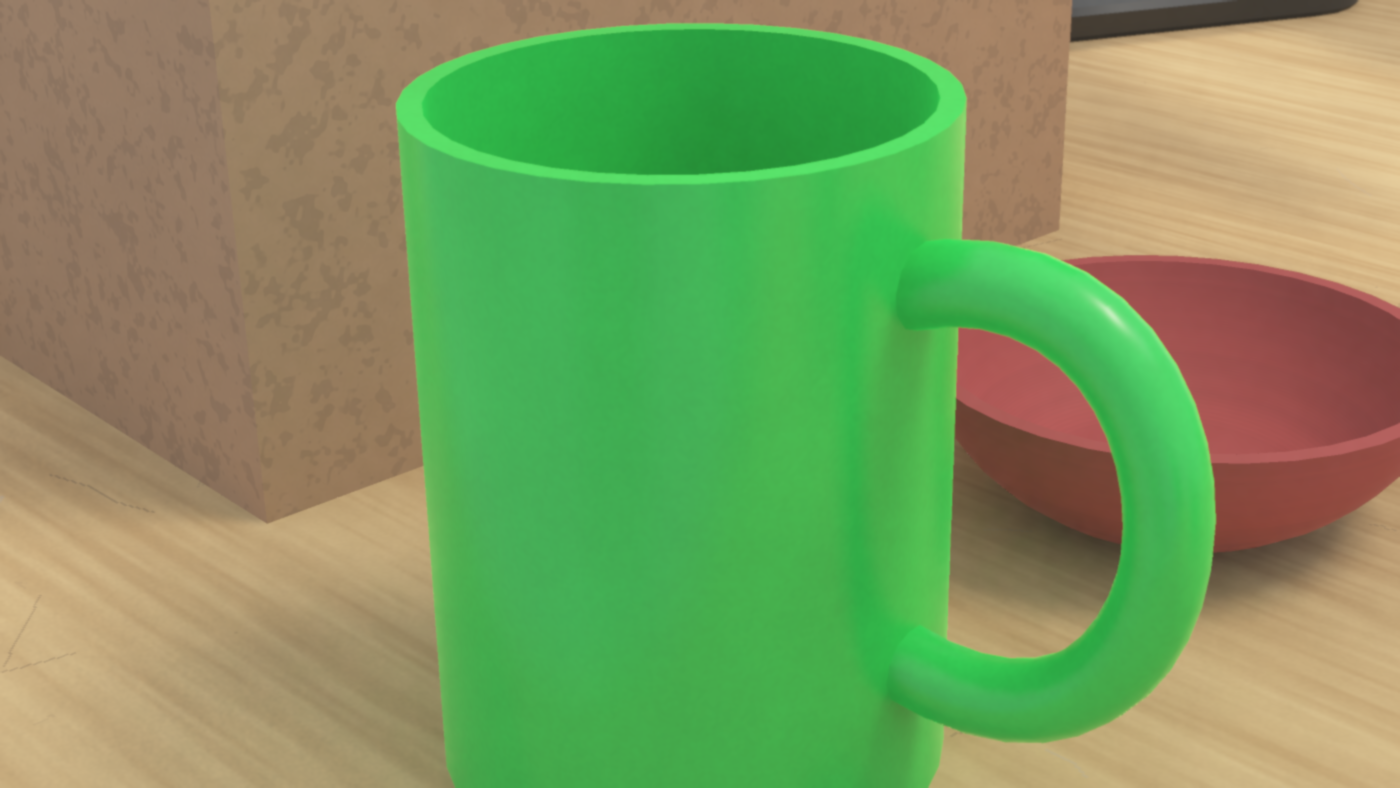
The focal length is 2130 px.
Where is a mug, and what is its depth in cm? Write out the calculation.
Position in the image: (743, 417)
Endpoints: (421, 433), (1181, 375)
Span in pixels = sqrt((1181 - 421)^2 + (433 - 375)^2) = 762 px
Real span ≈ 9.0 cm
Distance = focal length * real span / span in pixels = 2130 * 9.0 / 762 = 25.2 cm
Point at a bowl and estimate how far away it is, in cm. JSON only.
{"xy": [1242, 382], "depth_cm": 36.6}
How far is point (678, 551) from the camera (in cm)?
23.8
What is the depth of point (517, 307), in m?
0.232
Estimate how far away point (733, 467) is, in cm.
23.5
